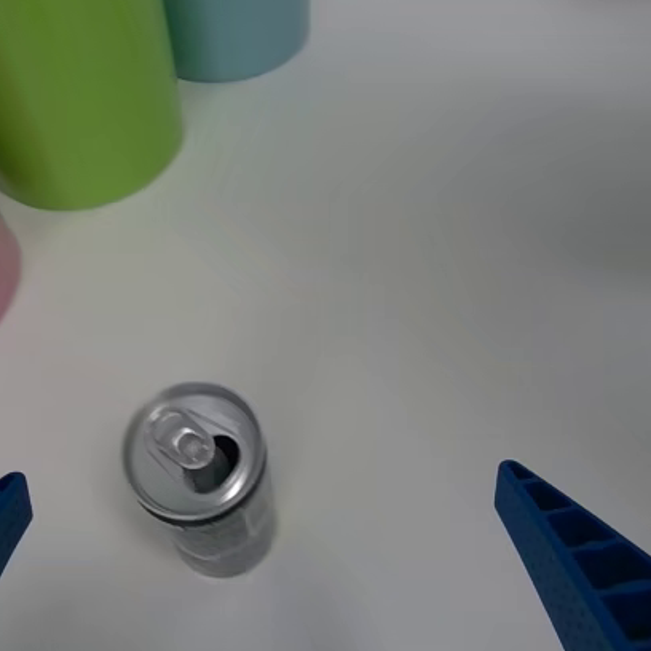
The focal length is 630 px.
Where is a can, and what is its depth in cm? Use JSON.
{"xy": [200, 461], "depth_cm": 22.4}
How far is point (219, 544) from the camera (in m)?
0.244
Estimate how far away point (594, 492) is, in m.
0.305
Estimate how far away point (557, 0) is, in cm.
54.1
